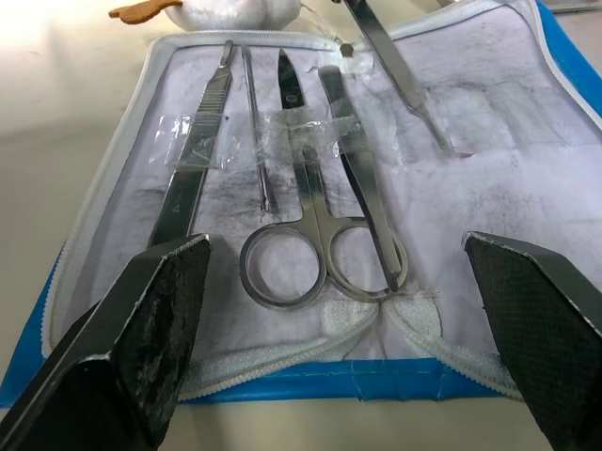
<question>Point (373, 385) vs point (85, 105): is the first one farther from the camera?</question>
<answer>nope</answer>
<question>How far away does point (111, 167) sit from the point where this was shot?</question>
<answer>roughly 4.7 in</answer>
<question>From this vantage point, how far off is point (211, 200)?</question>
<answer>roughly 4.4 in</answer>
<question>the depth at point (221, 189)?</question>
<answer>roughly 4.5 in</answer>
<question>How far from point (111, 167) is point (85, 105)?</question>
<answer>roughly 2.2 in</answer>
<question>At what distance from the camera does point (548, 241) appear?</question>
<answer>roughly 4.0 in</answer>
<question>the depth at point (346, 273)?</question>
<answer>roughly 3.8 in</answer>
